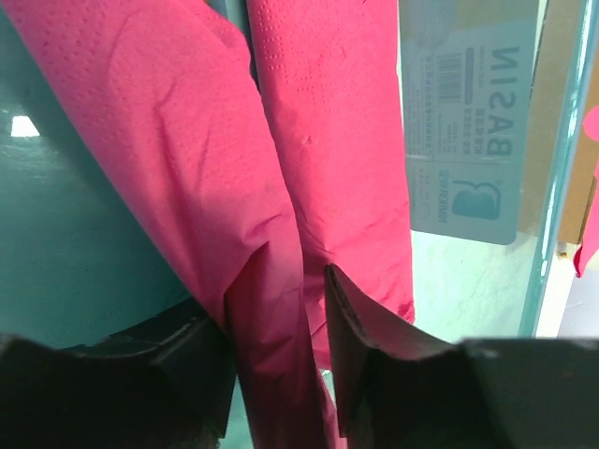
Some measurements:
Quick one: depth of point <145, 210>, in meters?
0.088 m.
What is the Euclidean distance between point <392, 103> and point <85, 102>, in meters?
0.105 m.
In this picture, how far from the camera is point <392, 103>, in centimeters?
14.0 cm.
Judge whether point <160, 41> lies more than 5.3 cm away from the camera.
Yes.
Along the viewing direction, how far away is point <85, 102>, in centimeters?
7.7 cm.
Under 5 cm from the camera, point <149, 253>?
No.
